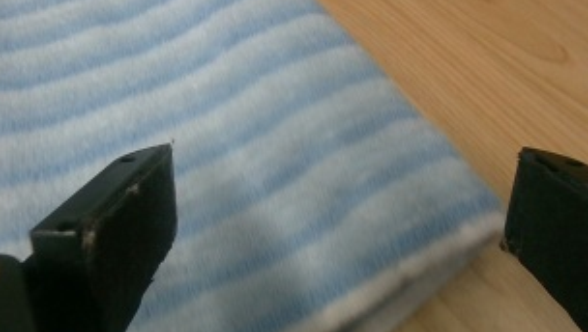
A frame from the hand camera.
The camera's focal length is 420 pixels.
more distant: the spot at pixel (378, 205) or the spot at pixel (205, 105): spot at pixel (205, 105)
depth reading for the spot at pixel (236, 215) (centimeters): 13.4
point-to-point distance the spot at pixel (378, 205)–the spot at pixel (205, 105) (centimeters): 7.0
nearer of the spot at pixel (246, 296) and the spot at pixel (254, 2): spot at pixel (246, 296)
depth to the spot at pixel (260, 300) (centimeters): 12.4
the spot at pixel (260, 300)–the spot at pixel (254, 2) distance (centimeters): 10.5
